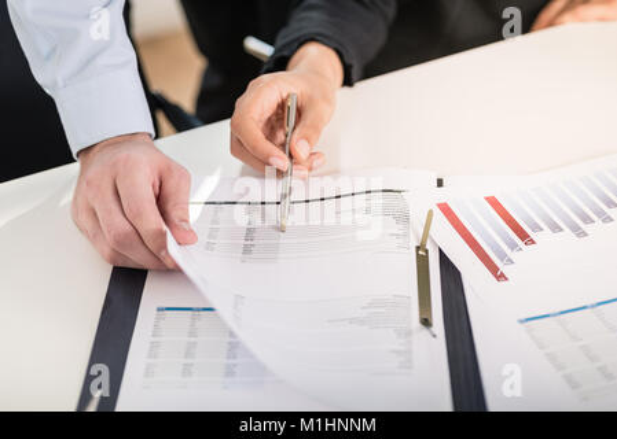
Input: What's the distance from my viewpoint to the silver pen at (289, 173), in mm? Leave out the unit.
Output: 729
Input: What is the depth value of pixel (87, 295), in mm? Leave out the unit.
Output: 661
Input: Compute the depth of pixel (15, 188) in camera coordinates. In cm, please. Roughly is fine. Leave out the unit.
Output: 75
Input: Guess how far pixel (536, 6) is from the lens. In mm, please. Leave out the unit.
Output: 980
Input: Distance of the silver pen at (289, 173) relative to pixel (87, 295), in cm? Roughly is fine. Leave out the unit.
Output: 20
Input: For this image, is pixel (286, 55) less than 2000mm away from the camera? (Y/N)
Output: Y
